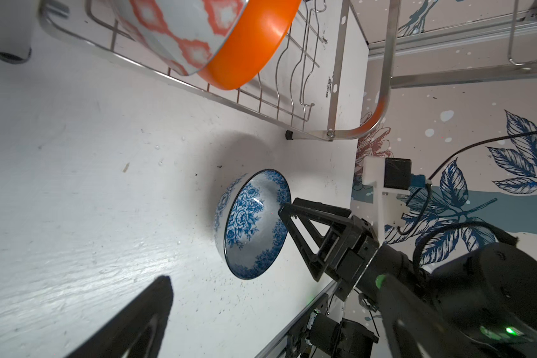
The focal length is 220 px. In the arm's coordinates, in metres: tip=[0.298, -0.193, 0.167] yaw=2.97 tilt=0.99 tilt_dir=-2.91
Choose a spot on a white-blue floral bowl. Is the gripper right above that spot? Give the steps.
White-blue floral bowl: at (254, 228)
Where the gripper would land: (122, 212)
Error right in the picture ≈ 0.145 m
Error up in the picture ≈ -0.059 m
Picture right, in the arm's axes = (cos(yaw), sin(yaw)) = (cos(2.97), sin(2.97)) = (-0.985, 0.171)
Picture up, in the arm's axes = (-sin(yaw), cos(yaw)) = (-0.171, -0.985)
Move = error right × picture right + error up × picture up = 0.145 × (-0.985, 0.171) + (-0.059) × (-0.171, -0.985) = (-0.133, 0.083) m
Target = tip + move = (0.298, -0.193) + (-0.133, 0.083) = (0.165, -0.110) m
Length of the move = √((-0.133)² + 0.083²) = 0.157 m
Lined up (within 0.02 m)? 0.157 ≥ 0.02, so no
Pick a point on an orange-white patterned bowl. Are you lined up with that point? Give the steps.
Orange-white patterned bowl: at (174, 12)
Where the gripper would land: (122, 212)
Error right in the picture ≈ -0.017 m (measured in the arm's xy plane; from this camera angle, the point appears right of the landing spot)
Error up in the picture ≈ 0.108 m
Picture right, in the arm's axes = (cos(yaw), sin(yaw)) = (cos(2.97), sin(2.97)) = (-0.985, 0.171)
Picture up, in the arm's axes = (-sin(yaw), cos(yaw)) = (-0.171, -0.985)
Move = error right × picture right + error up × picture up = -0.017 × (-0.985, 0.171) + 0.108 × (-0.171, -0.985) = (-0.002, -0.109) m
Target = tip + move = (0.298, -0.193) + (-0.002, -0.109) = (0.296, -0.302) m
Length of the move = √((-0.002)² + (-0.109)²) = 0.109 m
Lined up (within 0.02 m)? 0.109 ≥ 0.02, so no
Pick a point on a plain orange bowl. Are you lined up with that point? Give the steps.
Plain orange bowl: at (257, 36)
Where the gripper would land: (122, 212)
Error right in the picture ≈ 0.016 m
Error up in the picture ≈ 0.106 m
Picture right, in the arm's axes = (cos(yaw), sin(yaw)) = (cos(2.97), sin(2.97)) = (-0.985, 0.171)
Picture up, in the arm's axes = (-sin(yaw), cos(yaw)) = (-0.171, -0.985)
Move = error right × picture right + error up × picture up = 0.016 × (-0.985, 0.171) + 0.106 × (-0.171, -0.985) = (-0.034, -0.102) m
Target = tip + move = (0.298, -0.193) + (-0.034, -0.102) = (0.264, -0.295) m
Length of the move = √((-0.034)² + (-0.102)²) = 0.108 m
Lined up (within 0.02 m)? 0.108 ≥ 0.02, so no
